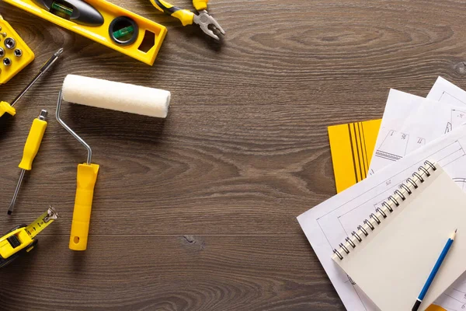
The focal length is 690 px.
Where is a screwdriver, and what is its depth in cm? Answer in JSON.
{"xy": [30, 152], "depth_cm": 97.3}
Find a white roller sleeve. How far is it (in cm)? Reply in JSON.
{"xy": [116, 96], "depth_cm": 94.6}
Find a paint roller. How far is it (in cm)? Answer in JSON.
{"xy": [106, 101], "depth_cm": 94.9}
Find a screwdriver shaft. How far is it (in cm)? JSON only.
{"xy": [39, 75], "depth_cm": 97.3}
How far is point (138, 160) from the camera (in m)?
0.982
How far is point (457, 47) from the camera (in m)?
0.957
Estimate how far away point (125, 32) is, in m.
0.961
